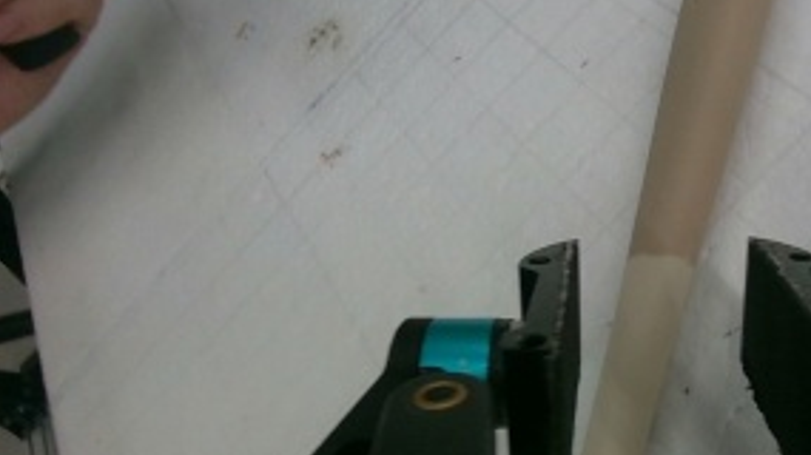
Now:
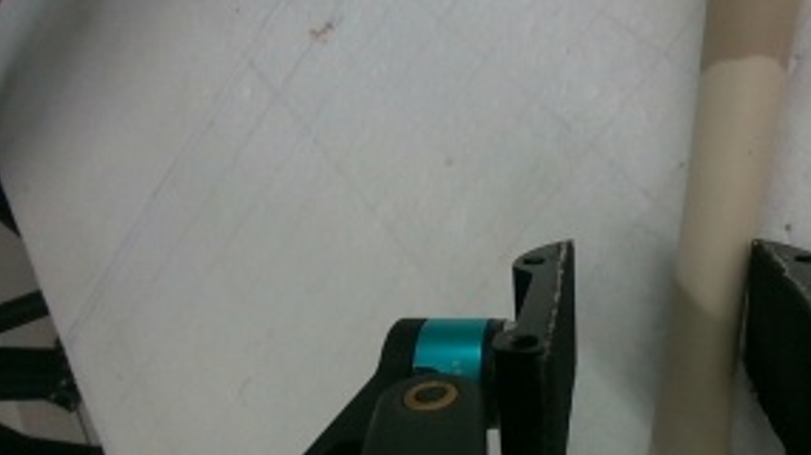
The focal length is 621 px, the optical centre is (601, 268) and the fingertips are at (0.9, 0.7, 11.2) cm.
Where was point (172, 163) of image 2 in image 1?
[180, 248]
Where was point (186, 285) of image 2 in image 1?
[175, 362]
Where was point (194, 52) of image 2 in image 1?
[217, 153]
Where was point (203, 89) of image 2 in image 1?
[219, 187]
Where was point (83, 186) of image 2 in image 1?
[95, 254]
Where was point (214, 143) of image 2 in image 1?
[222, 236]
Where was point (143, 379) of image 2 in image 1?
[121, 444]
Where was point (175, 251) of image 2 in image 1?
[170, 329]
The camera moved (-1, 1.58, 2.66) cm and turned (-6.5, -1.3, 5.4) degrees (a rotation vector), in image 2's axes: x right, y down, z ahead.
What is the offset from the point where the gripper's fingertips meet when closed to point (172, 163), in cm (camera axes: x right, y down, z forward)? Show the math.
Match in image 1: (180, 248)
Lens distortion: small
Corrected for the turn = (180, 248) rotated by (6.5, 1.3, -5.4) degrees = (194, 217)
Disparity in y = 217 - 163 = 54 px
Pixels from centre = 217 - 268 = -51 px
Depth = (focal length * move down - pixels from centre * move ahead) / disparity = (621 * 1.58 - (-51) * 2.66) / 54 = (981.18 - (-135.66)) / 54 = 1116.84 / 54 = 20.7 cm
Right of the camera ~ -14.5 cm
Down from the camera ~ -3.5 cm
Offset = (right, down, depth) - fingertips = (-14.5, -3.5, 20.7) - (0.9, 0.7, 11.2) = (-15.4, -4.2, 9.5) cm
Between the fingers? no
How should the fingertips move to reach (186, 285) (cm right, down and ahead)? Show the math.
Match in image 1: (175, 362)
Lens distortion: small
Corrected for the turn = (175, 362) rotated by (6.5, 1.3, -5.4) degrees = (208, 328)
Disparity in y = 328 - 285 = 43 px
Pixels from centre = 328 - 268 = 60 px
Depth = (focal length * move down - pixels from centre * move ahead) / disparity = (621 * 1.58 - 60 * 2.66) / 43 = (981.18 - 159.6) / 43 = 821.58 / 43 = 19.1 cm
Right of the camera = (x - centre x) * depth / focal length = (186 - 601) * 19.1 / 621 = -12.8 cm
Down from the camera = (y - centre y) * depth / focal length = (285 - 268) * 19.1 / 621 = 0.5 cm
Offset = (right, down, depth) - fingertips = (-12.8, 0.5, 19.1) - (0.9, 0.7, 11.2) = (-13.7, -0.2, 7.9) cm
Between the fingers? no
